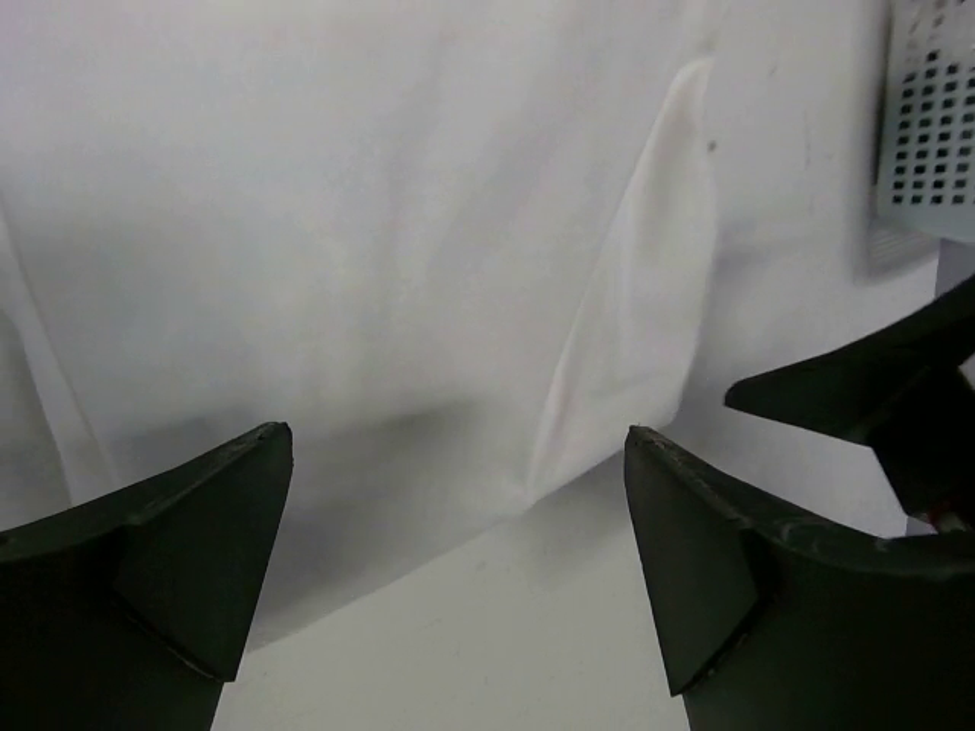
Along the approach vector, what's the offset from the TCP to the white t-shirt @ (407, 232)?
10.2 centimeters
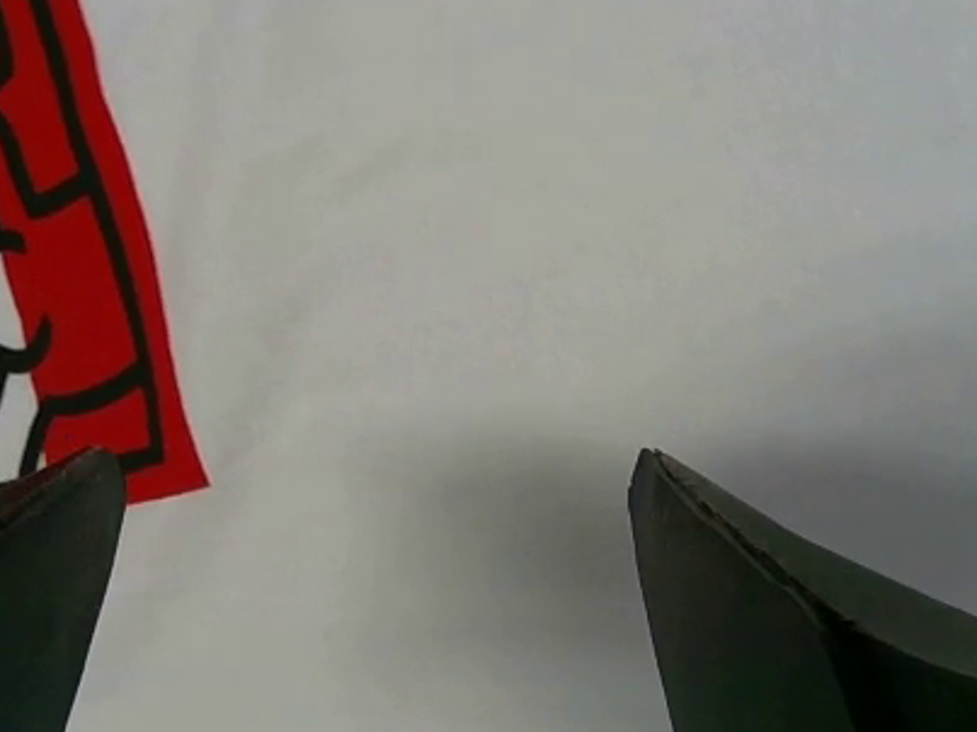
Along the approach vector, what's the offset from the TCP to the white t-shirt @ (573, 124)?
9.6 centimeters
